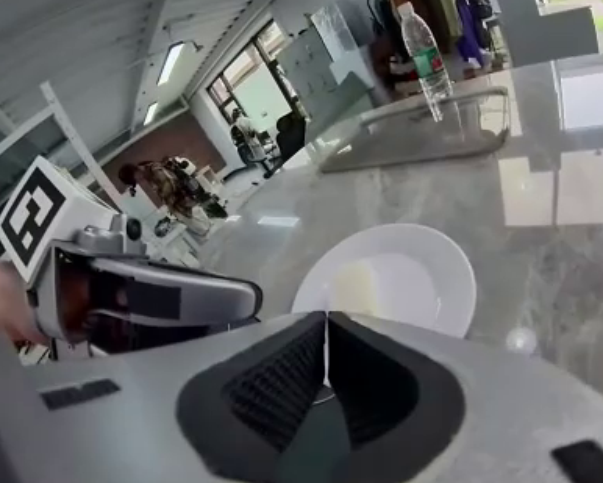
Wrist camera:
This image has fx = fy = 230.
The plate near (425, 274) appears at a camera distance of 17 cm.
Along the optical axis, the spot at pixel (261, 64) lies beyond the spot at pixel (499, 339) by 347 cm.
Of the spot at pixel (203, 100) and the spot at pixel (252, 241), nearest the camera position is the spot at pixel (252, 241).
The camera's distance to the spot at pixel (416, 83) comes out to 201 cm.
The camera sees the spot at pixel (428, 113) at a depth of 38 cm.
